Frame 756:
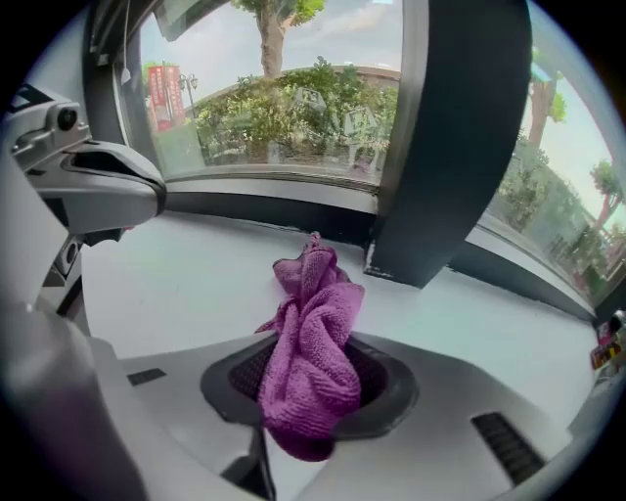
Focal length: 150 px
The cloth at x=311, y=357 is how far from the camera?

70 millimeters

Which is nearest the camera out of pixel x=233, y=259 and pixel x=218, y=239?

pixel x=233, y=259

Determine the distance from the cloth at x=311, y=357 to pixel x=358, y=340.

28 millimeters

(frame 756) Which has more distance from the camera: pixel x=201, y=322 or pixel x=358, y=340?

pixel x=201, y=322

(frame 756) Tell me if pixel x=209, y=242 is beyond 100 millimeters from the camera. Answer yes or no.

yes

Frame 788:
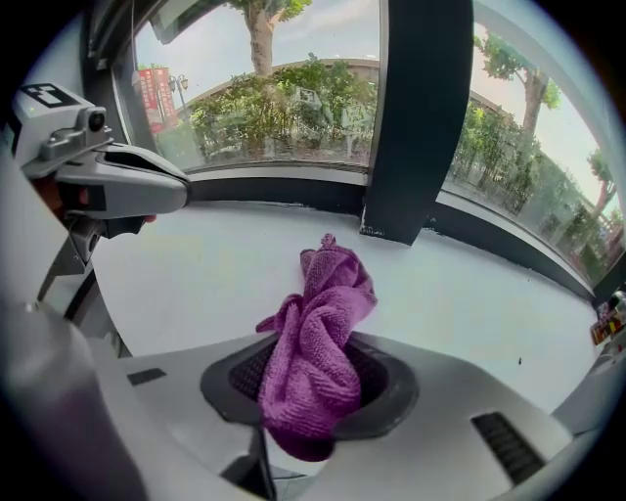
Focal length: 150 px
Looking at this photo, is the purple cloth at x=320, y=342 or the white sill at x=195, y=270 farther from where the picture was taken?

the white sill

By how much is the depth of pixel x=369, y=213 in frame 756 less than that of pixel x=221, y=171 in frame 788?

114 millimeters

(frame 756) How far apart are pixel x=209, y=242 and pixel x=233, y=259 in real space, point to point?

66 millimeters

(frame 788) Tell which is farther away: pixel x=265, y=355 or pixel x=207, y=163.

pixel x=207, y=163

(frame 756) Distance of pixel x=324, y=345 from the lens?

73 millimeters

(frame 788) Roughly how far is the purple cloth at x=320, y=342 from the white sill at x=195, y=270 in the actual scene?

186 millimeters

